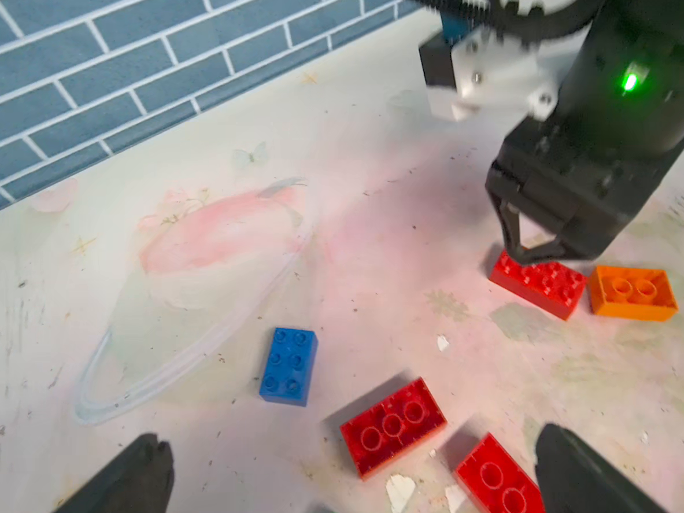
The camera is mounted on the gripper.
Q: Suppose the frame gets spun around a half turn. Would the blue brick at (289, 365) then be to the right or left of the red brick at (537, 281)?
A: right
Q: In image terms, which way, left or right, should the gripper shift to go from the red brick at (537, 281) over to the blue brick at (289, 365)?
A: left
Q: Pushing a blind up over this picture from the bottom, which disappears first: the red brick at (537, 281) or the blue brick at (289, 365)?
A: the blue brick
